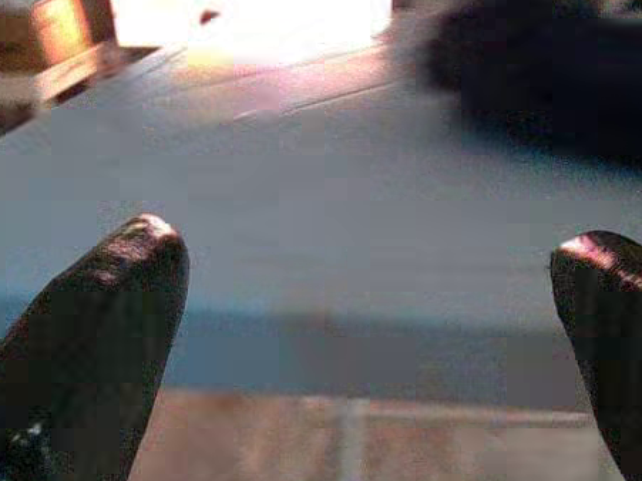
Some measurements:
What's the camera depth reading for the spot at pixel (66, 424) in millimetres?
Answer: 62
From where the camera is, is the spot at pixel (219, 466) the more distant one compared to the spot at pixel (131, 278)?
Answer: Yes
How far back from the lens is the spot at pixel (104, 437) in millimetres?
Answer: 70
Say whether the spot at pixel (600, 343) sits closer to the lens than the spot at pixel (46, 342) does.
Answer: No
